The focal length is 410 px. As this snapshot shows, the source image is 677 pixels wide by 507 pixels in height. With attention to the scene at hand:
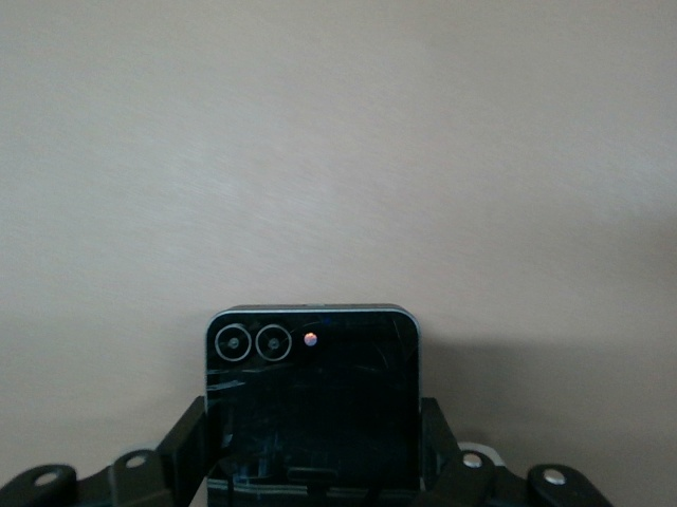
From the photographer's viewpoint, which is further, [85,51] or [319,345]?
[85,51]

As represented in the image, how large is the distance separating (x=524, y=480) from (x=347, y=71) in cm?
16.0

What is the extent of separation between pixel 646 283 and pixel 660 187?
4.1cm

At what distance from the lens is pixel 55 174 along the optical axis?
0.17 meters

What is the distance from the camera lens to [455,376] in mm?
166

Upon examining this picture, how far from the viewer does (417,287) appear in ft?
0.55

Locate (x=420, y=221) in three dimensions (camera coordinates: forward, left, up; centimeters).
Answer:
(17.0, -3.3, 1.5)

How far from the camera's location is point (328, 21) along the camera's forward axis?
17.5 cm

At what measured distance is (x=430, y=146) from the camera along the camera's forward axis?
0.17 m

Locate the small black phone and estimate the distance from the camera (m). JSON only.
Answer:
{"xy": [312, 371], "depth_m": 0.134}

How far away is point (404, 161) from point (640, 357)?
126 millimetres

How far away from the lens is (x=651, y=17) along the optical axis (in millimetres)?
174

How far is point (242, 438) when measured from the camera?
0.439ft

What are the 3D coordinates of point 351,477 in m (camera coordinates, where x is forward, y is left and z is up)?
(0.134, -0.003, -0.072)

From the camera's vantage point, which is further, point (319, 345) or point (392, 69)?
point (392, 69)

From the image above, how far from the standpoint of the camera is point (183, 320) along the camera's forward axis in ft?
0.55

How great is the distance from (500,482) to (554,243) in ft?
0.34
